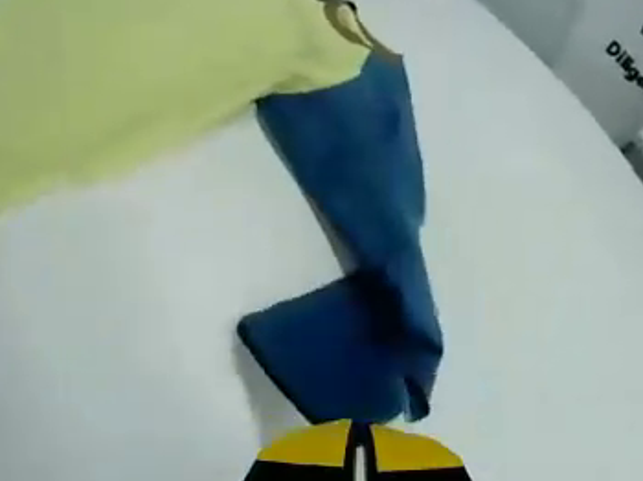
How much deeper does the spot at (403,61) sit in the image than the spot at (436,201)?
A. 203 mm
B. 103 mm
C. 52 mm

B.

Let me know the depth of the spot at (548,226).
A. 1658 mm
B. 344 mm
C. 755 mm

B.

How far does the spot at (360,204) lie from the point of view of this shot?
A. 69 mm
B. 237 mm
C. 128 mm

B.

